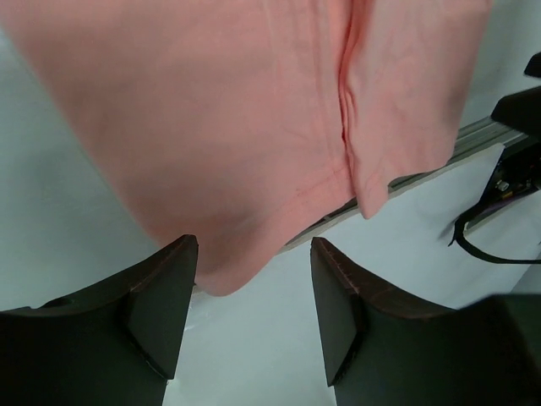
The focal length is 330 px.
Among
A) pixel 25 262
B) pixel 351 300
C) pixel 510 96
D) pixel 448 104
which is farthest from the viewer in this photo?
pixel 448 104

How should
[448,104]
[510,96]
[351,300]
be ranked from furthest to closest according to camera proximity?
[448,104] > [510,96] > [351,300]

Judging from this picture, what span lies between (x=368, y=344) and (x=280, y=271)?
0.608 feet

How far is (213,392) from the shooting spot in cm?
31.4

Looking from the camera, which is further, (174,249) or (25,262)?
(25,262)

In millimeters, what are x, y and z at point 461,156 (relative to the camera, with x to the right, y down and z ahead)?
(177, -44, 296)

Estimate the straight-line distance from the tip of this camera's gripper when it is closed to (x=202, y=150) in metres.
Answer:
0.051

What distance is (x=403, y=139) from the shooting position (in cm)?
23.7

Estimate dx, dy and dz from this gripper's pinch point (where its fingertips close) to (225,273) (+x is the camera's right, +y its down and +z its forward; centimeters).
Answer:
(-2.0, 2.7, 6.6)

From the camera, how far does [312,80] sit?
0.551 feet

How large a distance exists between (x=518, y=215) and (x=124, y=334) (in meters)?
0.544

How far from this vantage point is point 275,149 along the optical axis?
0.182 metres

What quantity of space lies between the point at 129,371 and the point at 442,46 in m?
0.233

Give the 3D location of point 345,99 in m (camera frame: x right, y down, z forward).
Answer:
(0.046, -0.060, 0.186)

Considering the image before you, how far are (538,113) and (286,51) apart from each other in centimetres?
13.7

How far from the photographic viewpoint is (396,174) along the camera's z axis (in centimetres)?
24.7

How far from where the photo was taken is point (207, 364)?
277 millimetres

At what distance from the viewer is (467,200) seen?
34.7cm

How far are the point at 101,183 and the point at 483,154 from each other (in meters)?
0.323

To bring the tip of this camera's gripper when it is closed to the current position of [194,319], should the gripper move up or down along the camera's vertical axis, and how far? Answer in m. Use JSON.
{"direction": "down", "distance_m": 0.062}

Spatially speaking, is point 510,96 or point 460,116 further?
point 460,116

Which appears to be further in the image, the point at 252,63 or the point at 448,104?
the point at 448,104

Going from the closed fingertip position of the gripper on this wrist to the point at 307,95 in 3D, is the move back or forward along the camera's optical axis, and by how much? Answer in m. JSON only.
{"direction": "forward", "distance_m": 0.022}

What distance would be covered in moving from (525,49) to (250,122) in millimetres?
235

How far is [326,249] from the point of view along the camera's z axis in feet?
0.405

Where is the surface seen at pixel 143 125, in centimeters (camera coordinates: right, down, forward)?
(-5.0, -3.4, 13.8)

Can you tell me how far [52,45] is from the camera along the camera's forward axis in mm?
108
